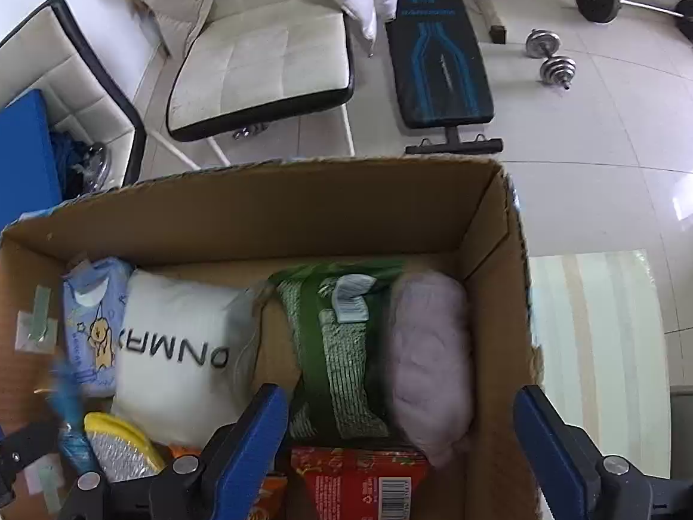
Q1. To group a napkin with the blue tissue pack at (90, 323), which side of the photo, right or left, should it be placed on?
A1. Left

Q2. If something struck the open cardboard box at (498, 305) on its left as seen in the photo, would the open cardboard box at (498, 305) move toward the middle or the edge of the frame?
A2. The edge

